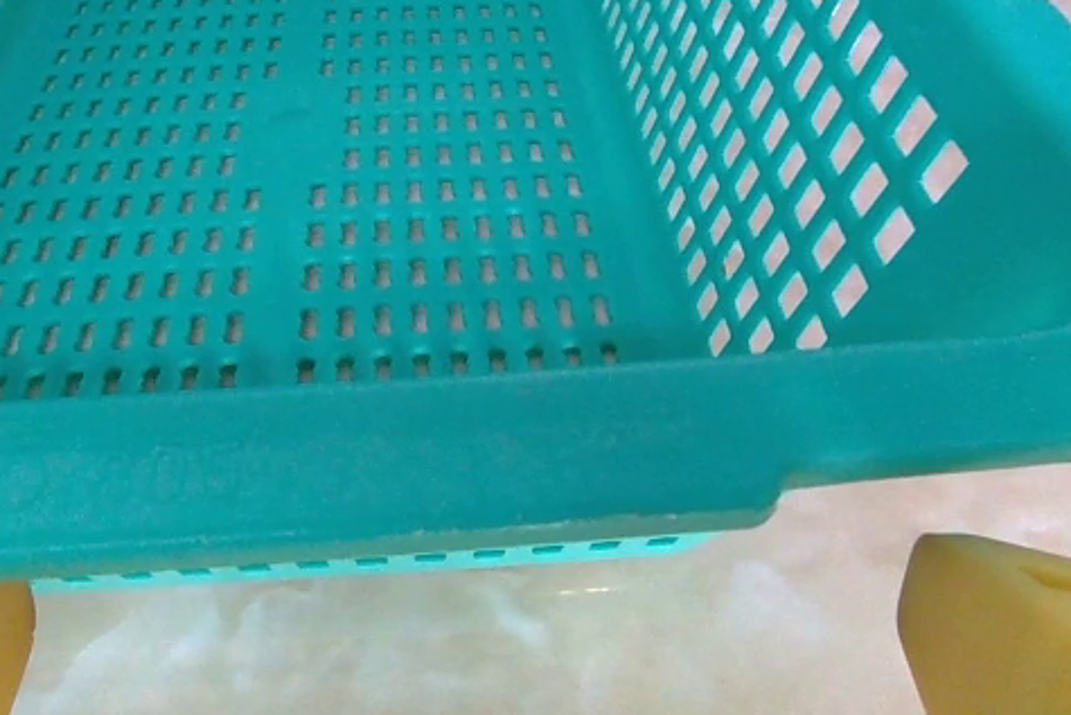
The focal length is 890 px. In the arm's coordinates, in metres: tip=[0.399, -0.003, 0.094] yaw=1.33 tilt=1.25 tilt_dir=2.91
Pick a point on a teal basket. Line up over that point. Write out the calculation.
Teal basket: pixel (350, 134)
Spot straight below the gripper: (468, 581)
Offset right in the image: about -0.035 m
Offset up in the image: about 0.173 m
Image right, in the arm's axes = (cos(yaw), sin(yaw)) = (cos(1.33), sin(1.33)) = (0.238, 0.971)
Image up, in the arm's axes = (-sin(yaw), cos(yaw)) = (-0.971, 0.238)
Move = offset right * image right + offset up * image up = -0.035 * (0.238, 0.971) + 0.173 * (-0.971, 0.238) = (-0.176, 0.007) m
Target = tip + move = (0.399, -0.003) + (-0.176, 0.007) = (0.223, 0.004) m
Distance to move = sqrt((-0.176)^2 + 0.007^2) = 0.176 m
Lined up already (within 0.02 m)? 0.176 >= 0.02, so no
